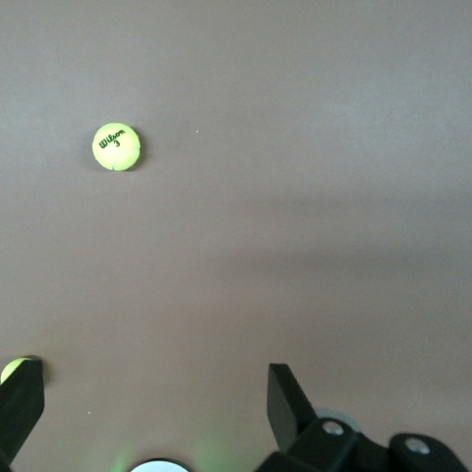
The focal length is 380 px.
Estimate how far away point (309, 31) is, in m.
0.555
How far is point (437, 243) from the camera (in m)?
0.619
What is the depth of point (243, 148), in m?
0.591
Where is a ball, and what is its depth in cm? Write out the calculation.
Position in the image: (116, 147)
Endpoints: (91, 147), (141, 147)
Size in pixels = 141 - 91 = 50 px
True size ≈ 7.0 cm
Depth = focal length × true size / size in pixels = 380 × 7.0 / 50 = 53.2 cm
